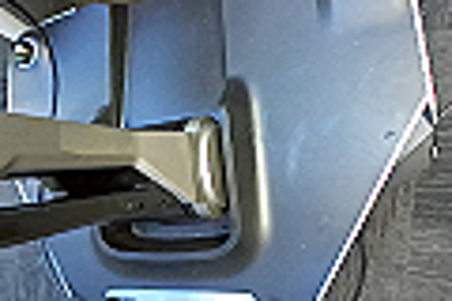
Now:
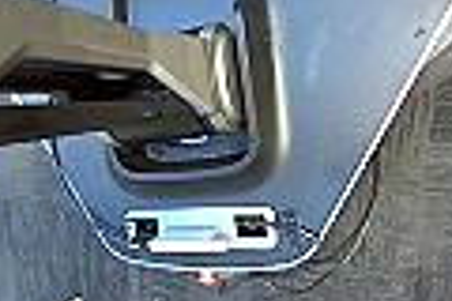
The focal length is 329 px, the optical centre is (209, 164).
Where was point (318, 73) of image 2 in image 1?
[298, 164]
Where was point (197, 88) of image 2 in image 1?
[180, 179]
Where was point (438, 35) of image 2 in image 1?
[405, 140]
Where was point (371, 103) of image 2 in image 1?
[347, 196]
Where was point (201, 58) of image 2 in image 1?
[186, 151]
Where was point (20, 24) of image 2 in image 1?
[12, 141]
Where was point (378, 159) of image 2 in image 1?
[363, 242]
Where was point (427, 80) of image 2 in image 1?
[401, 174]
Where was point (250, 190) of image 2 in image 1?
[231, 274]
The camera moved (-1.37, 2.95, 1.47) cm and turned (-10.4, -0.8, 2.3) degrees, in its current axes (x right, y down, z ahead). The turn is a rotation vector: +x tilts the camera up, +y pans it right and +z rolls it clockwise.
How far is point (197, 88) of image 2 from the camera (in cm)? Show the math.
Same point in image 1: (180, 179)
Lens distortion: small
Without the rotation = (180, 179) rotated by (10.4, 0.8, -2.3) degrees = (184, 120)
Shift in y = 120 - 88 = 32 px
Pixels from centre = 120 - 164 = -44 px
Depth = (focal length * move down - pixels from centre * move ahead) / shift = (329 * 2.95 - (-44) * 1.47) / 32 = (970.55 - (-64.68)) / 32 = 1035.23 / 32 = 32.4 cm
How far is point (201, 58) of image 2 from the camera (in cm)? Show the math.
Same point in image 1: (186, 151)
Lens distortion: small
Without the rotation = (186, 151) rotated by (10.4, 0.8, -2.3) degrees = (188, 91)
Shift in y = 91 - 58 = 33 px
Pixels from centre = 91 - 164 = -73 px
Depth = (focal length * move down - pixels from centre * move ahead) / shift = (329 * 2.95 - (-73) * 1.47) / 33 = (970.55 - (-107.31)) / 33 = 1077.86 / 33 = 32.7 cm
